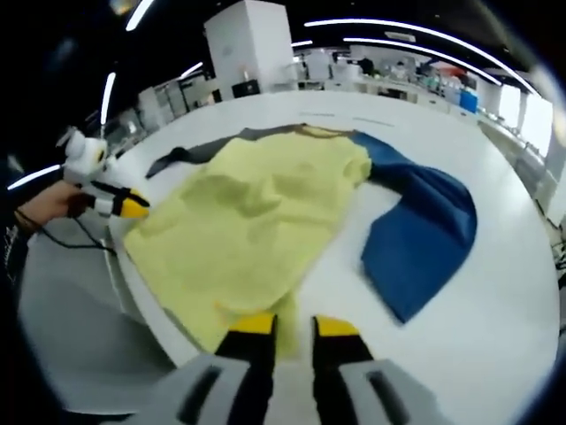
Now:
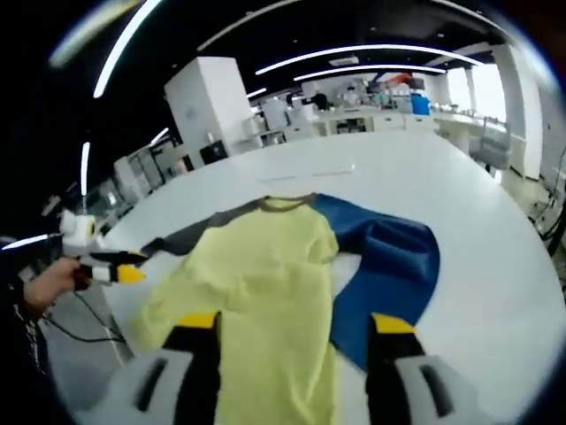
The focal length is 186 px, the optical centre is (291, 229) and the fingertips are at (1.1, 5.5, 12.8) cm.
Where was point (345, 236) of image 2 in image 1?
[382, 167]
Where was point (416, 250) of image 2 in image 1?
[457, 206]
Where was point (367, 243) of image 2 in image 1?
[413, 180]
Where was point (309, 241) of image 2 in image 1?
[346, 164]
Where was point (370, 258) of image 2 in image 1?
[413, 196]
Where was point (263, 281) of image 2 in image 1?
[291, 189]
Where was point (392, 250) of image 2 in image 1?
[437, 196]
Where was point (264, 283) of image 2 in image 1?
[291, 192]
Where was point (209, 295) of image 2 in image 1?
[223, 198]
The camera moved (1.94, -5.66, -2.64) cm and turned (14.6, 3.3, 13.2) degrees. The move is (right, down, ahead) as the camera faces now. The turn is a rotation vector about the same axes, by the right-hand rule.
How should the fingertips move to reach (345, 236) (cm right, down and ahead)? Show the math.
In image 1: (382, 167)
Lens distortion: too large to triangulate
Depth by eye: about 25.1 cm
Right of the camera: about 7.5 cm
Down from the camera: about 0.9 cm
From the fingertips = (right, down, depth) - fingertips = (7.5, 0.9, 25.1) - (1.1, 5.5, 12.8) = (6.4, -4.6, 12.3) cm
If I closed now, would that point be between the fingertips? no
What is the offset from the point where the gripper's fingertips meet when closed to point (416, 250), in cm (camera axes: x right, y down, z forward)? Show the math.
In image 1: (457, 206)
Lens distortion: too large to triangulate
Depth by eye: about 20.3 cm
Right of the camera: about 16.3 cm
Down from the camera: about 2.7 cm
From the fingertips = (right, down, depth) - fingertips = (16.3, 2.7, 20.3) - (1.1, 5.5, 12.8) = (15.2, -2.8, 7.5) cm
If I closed now, would that point be between the fingertips? no
